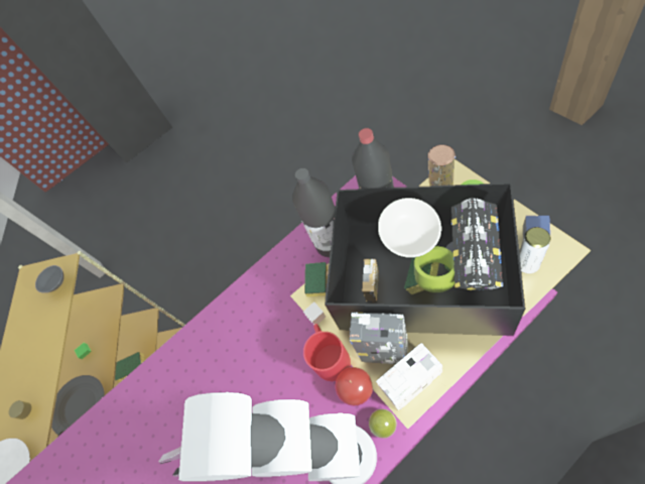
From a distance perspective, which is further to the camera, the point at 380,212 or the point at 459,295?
the point at 380,212

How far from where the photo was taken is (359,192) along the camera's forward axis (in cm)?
110.8

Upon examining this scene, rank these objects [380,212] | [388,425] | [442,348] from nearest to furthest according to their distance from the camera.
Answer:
1. [388,425]
2. [442,348]
3. [380,212]

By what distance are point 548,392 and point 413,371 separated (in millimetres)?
1019

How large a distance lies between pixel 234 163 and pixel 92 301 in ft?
3.860

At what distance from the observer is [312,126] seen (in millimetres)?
2619

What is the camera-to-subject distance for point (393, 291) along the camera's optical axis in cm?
113.4

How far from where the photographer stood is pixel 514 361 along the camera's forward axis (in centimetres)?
177.2

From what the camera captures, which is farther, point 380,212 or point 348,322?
point 380,212

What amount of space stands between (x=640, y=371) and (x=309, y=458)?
1.527 metres

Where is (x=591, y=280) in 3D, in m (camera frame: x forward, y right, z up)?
(1.857, 1.094, -0.158)

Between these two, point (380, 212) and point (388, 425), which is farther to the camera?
point (380, 212)

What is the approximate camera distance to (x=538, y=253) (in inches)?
39.14

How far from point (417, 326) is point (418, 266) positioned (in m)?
0.138

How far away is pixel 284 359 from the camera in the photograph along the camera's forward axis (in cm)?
111.5

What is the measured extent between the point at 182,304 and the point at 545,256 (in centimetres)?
168.7

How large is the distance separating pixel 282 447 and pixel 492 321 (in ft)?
1.698

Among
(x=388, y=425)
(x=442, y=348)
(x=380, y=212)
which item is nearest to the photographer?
(x=388, y=425)

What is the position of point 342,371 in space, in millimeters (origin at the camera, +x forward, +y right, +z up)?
(1011, 44, -287)

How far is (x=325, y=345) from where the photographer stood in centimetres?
109.4

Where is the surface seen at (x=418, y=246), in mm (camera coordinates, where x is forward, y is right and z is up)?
(1047, 221, -10)

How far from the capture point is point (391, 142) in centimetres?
243.5

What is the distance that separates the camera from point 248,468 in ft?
1.971
